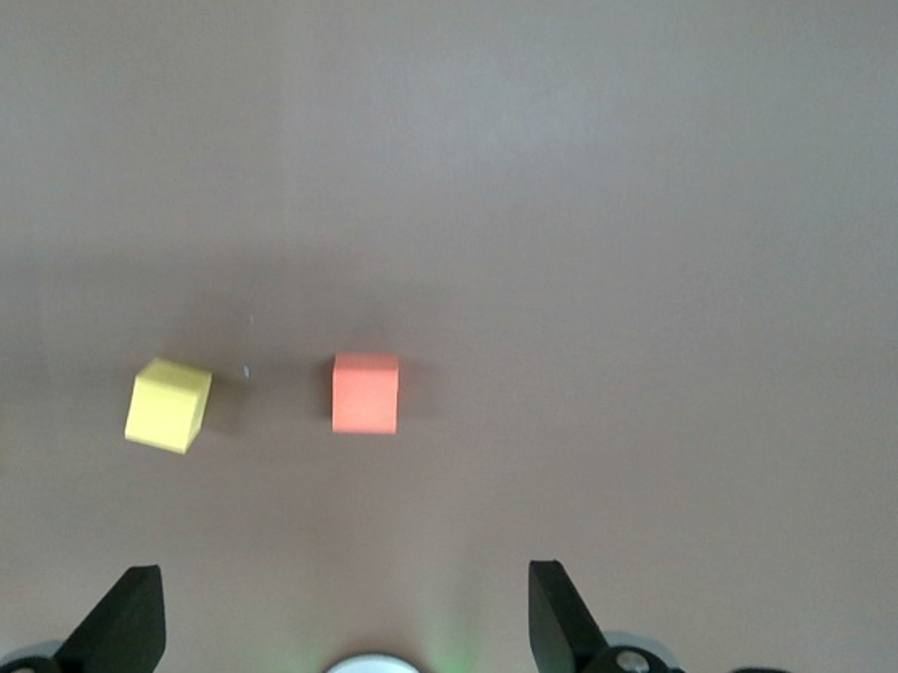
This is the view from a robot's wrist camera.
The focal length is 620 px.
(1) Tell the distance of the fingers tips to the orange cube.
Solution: 0.430 m
